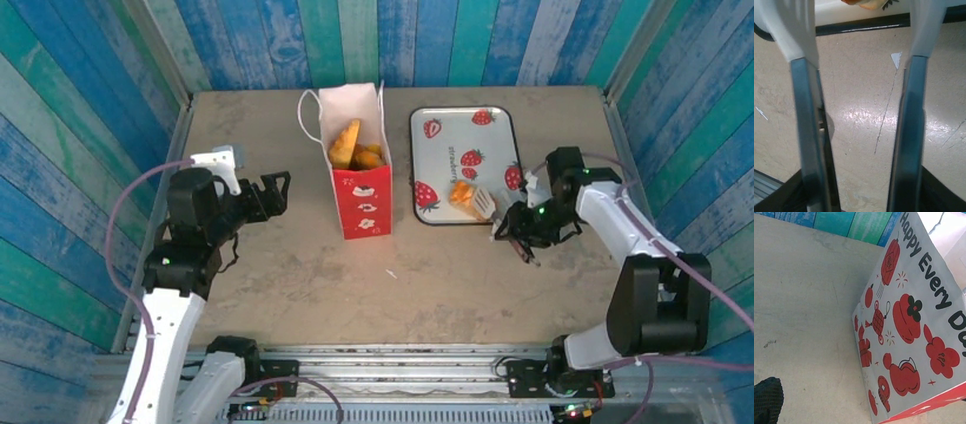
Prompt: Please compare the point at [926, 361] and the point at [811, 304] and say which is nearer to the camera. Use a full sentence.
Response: For the point at [926, 361] versus the point at [811, 304], closer to the camera is the point at [926, 361].

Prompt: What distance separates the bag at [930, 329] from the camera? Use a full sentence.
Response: From the viewpoint of this photo, the bag at [930, 329] is 8.2 inches away.

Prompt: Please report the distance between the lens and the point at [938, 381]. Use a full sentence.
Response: The camera sees the point at [938, 381] at a depth of 8.1 inches.

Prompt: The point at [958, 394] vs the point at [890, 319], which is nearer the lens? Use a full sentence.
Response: Between the point at [958, 394] and the point at [890, 319], the one more in the foreground is the point at [958, 394].

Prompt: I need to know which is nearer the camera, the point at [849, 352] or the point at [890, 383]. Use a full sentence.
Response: Comparing how far the point at [849, 352] and the point at [890, 383] are from the camera, the nearer is the point at [890, 383].

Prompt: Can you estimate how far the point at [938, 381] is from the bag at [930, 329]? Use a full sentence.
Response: The distance separating the bag at [930, 329] and the point at [938, 381] is roughly 2.0 inches.

